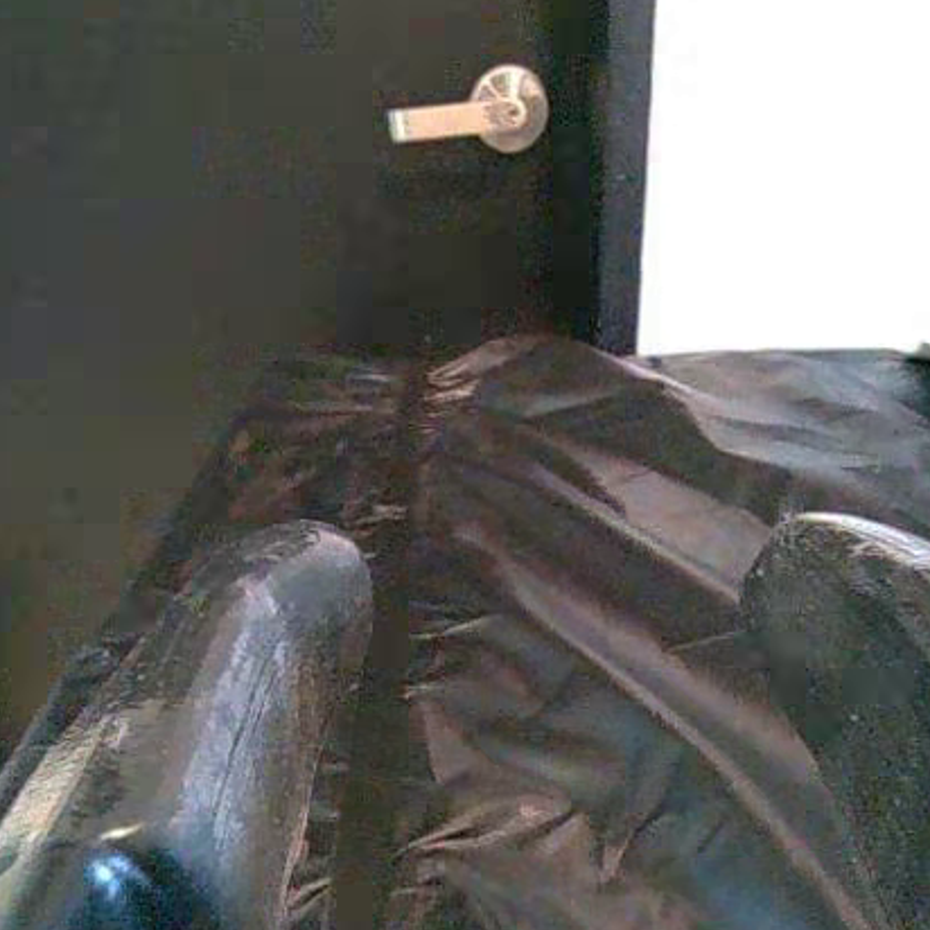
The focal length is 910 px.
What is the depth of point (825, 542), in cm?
9.0
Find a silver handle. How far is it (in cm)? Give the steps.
Position in the image: (475, 113)
Opposite edges: (391, 108), (547, 108)
Span in pixels = 547 - 391 = 156 px
True span ~ 13.0 cm
Depth = focal length * true span / span in pixels = 910 * 13.0 / 156 = 75.8 cm
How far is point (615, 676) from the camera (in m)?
0.306
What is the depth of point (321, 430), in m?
0.514
